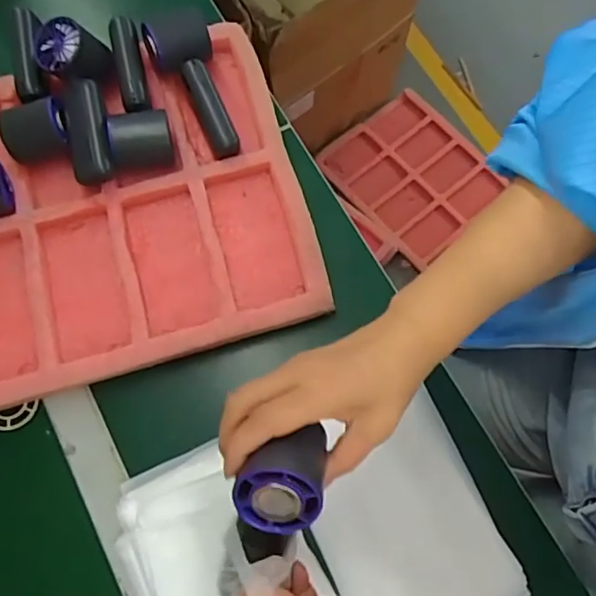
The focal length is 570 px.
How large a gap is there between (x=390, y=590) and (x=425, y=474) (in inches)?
4.11

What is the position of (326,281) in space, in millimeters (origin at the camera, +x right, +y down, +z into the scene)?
(26, -15, 524)

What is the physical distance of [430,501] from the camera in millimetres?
530

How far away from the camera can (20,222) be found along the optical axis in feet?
1.74

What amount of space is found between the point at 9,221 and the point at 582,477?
1.724 feet

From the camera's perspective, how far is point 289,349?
549 mm

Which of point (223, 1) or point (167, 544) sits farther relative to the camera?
point (223, 1)

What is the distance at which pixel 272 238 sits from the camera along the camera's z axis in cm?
54.9

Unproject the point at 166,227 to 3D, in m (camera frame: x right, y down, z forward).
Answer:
(-0.128, -0.068, 0.550)

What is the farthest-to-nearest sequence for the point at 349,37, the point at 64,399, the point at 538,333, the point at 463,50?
the point at 463,50 → the point at 349,37 → the point at 64,399 → the point at 538,333

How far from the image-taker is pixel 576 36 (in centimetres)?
35.1

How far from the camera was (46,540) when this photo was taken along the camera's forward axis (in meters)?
0.57

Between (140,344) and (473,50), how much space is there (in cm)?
159.3

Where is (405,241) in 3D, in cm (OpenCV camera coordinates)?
(25.3, -13.2, 134.2)

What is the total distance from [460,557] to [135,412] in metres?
0.32

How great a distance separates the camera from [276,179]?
557mm

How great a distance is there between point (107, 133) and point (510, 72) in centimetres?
162.2

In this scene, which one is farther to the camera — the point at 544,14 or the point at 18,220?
the point at 544,14

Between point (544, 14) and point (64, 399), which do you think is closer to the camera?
point (64, 399)

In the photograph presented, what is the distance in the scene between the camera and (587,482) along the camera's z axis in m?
0.40

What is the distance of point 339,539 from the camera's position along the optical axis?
0.52 meters

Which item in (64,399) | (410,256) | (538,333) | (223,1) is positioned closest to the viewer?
(538,333)
